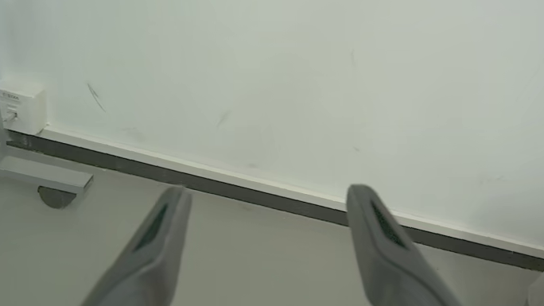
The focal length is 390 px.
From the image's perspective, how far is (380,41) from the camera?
0.684 meters

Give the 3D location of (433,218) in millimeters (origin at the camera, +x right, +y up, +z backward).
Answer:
(366, -147, -876)

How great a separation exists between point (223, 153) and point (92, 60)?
12.36 inches

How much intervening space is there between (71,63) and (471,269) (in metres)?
0.962

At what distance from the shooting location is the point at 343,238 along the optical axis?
859mm

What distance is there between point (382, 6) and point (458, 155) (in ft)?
1.121

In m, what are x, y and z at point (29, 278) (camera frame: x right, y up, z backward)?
(-0.394, -0.205, -0.604)

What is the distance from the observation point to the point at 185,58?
724mm

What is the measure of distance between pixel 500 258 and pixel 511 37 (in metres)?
0.526

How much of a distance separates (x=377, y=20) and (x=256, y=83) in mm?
238

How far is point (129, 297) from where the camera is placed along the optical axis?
7.1 cm

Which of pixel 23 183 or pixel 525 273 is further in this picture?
pixel 525 273

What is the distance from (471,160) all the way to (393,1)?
362 mm

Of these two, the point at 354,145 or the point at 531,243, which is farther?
the point at 531,243

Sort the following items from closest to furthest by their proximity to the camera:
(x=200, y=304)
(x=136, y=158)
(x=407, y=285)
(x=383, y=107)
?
(x=407, y=285) < (x=200, y=304) < (x=383, y=107) < (x=136, y=158)

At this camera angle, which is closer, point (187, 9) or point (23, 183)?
point (187, 9)

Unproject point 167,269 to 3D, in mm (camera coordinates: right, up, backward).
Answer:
(-23, -25, -83)

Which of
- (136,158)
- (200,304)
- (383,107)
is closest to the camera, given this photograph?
(200,304)

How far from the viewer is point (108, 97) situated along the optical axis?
778 mm

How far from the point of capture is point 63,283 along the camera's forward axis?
611mm

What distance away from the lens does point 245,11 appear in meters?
0.673

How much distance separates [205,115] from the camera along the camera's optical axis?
783mm

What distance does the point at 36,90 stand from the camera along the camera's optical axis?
0.758m
